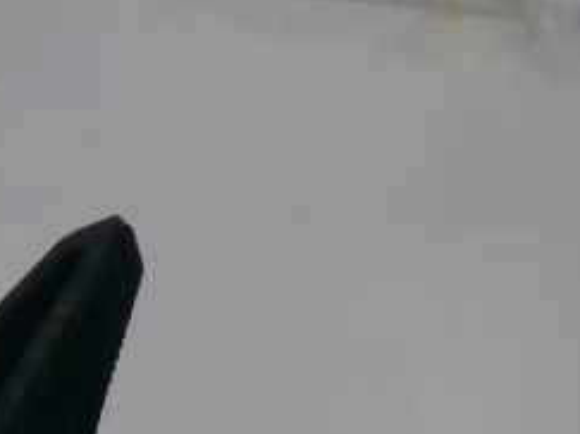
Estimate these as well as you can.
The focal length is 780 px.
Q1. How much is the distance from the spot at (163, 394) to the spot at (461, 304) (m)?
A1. 0.125 metres

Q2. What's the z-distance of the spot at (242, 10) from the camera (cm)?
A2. 52.0 centimetres

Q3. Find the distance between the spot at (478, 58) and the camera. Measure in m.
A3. 0.484 metres

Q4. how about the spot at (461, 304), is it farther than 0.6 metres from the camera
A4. no

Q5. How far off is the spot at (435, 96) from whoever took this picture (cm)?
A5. 44.6 centimetres

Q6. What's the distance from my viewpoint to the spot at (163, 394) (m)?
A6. 0.278 metres

